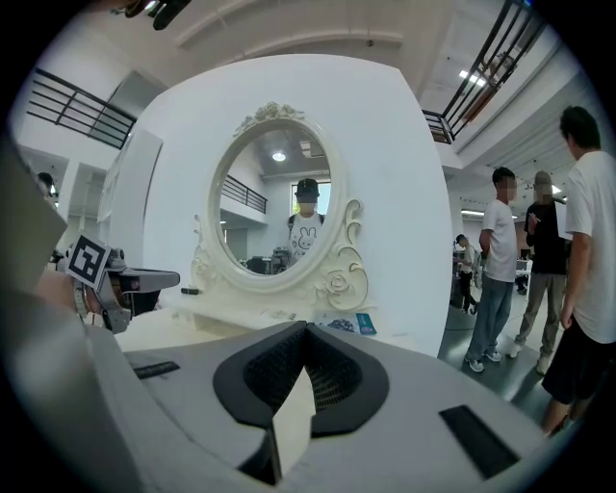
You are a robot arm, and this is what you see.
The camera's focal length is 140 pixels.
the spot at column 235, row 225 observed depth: 51.4 cm
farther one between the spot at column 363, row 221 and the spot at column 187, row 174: The spot at column 187, row 174
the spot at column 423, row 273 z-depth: 37.8 cm
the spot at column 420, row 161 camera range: 39.1 cm
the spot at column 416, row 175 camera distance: 39.2 cm
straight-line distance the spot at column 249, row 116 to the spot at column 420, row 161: 65.9 cm
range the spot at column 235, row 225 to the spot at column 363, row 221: 45.1 cm
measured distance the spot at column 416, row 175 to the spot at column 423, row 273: 32.3 cm
